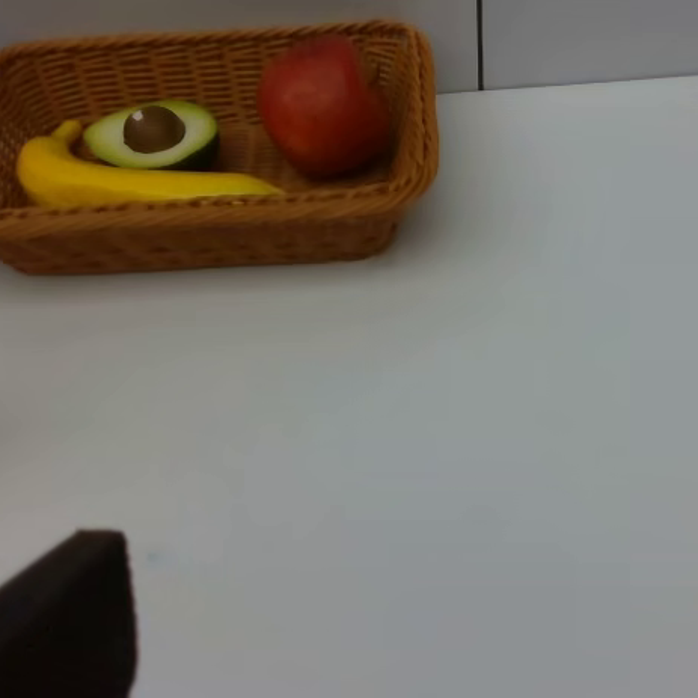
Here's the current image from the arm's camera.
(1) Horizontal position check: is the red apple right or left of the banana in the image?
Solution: right
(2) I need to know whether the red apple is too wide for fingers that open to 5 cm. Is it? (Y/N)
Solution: Y
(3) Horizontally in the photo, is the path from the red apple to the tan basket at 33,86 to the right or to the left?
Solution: left
